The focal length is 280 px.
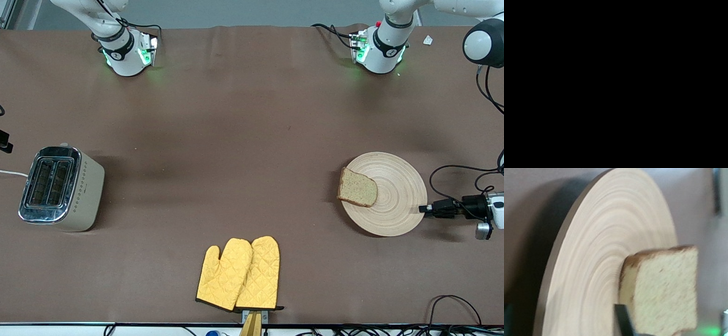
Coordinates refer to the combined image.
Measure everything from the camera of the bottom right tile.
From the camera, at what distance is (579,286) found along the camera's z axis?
9.53 inches

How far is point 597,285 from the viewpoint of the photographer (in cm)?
27.9

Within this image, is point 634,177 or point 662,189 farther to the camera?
point 662,189

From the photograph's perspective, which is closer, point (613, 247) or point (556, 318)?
point (556, 318)

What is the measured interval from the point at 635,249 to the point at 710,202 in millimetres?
774

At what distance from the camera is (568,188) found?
10.05 inches

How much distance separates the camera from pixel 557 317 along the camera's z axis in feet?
0.66

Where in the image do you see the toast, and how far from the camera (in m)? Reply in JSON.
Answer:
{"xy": [661, 288], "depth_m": 0.356}

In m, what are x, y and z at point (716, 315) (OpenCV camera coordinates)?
(0.351, 0.222, 1.090)

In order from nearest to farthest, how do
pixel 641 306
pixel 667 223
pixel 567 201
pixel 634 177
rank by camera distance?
pixel 567 201, pixel 634 177, pixel 641 306, pixel 667 223

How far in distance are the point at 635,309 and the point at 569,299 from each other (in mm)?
114

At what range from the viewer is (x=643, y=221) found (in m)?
0.35

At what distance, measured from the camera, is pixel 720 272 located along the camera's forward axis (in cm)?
123.2

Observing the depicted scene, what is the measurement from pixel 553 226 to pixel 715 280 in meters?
0.96

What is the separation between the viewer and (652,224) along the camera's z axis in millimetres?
365

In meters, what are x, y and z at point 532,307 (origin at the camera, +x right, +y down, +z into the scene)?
(-0.064, 0.042, 0.217)

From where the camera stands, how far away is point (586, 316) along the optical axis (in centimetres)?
26.0

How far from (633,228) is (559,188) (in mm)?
113
